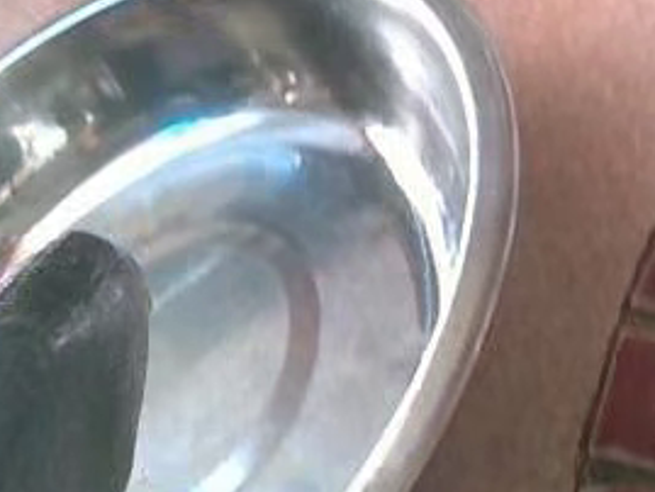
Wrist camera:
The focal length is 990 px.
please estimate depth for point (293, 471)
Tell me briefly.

Approximately 14.4 centimetres.

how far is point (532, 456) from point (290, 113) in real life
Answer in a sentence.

That's roughly 8.1 centimetres.

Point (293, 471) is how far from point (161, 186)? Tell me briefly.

Looks like 6.8 centimetres.

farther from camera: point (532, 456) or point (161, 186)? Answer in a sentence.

Point (161, 186) is further.

